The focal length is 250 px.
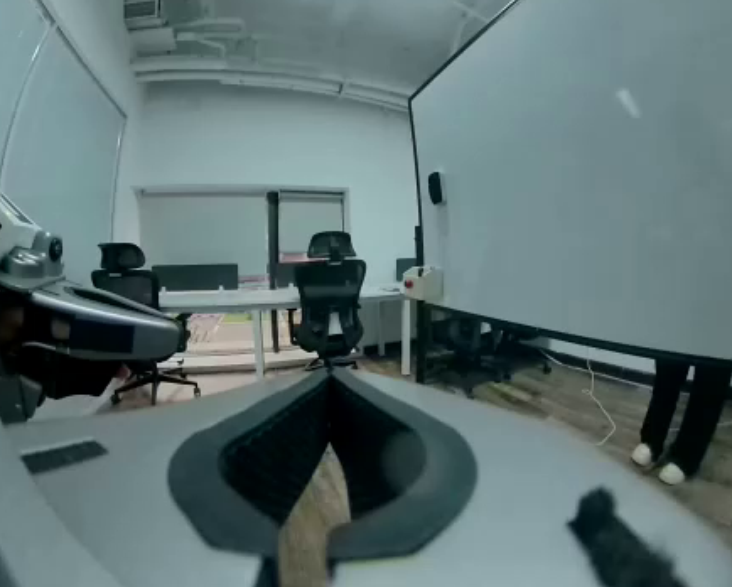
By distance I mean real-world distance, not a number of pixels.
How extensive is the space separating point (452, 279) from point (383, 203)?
2074 millimetres

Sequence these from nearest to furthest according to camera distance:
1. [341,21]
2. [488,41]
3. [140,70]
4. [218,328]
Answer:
[488,41], [140,70], [341,21], [218,328]

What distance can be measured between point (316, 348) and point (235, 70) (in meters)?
2.547

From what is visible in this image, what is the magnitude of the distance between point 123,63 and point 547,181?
2.961m

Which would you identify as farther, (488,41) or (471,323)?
(471,323)

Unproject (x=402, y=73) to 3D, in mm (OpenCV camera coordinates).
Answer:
(550, -2708, 2483)

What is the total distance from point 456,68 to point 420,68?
9.031 feet

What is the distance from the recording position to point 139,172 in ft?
5.466

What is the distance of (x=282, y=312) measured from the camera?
2.666 meters

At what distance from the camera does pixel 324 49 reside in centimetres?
197.0

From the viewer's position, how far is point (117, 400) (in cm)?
135.9

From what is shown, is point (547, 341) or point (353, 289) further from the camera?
point (547, 341)

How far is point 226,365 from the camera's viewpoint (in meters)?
2.283

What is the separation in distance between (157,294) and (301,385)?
5.711ft

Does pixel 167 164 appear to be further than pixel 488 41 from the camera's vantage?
Yes

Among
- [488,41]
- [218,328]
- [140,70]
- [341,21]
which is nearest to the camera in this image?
[488,41]

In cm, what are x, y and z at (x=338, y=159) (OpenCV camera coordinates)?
(-27.2, -141.6, 244.2)

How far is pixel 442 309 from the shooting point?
37.11 inches

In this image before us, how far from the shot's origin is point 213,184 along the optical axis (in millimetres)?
1983

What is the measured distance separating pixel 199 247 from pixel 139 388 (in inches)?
55.10

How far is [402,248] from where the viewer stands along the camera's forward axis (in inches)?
112.68

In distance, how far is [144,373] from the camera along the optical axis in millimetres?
1562

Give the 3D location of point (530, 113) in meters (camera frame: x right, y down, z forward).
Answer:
(0.428, -0.420, 0.490)
